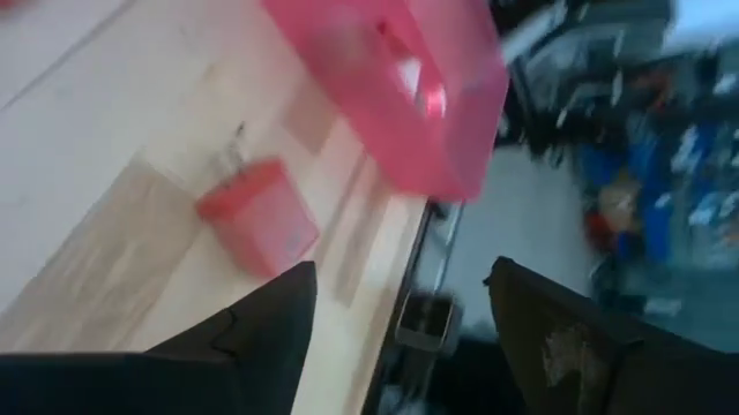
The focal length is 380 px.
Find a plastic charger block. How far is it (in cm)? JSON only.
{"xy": [252, 209], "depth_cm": 19.8}
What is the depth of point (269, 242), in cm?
20.8
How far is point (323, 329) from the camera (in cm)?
27.0
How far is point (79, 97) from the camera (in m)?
0.160
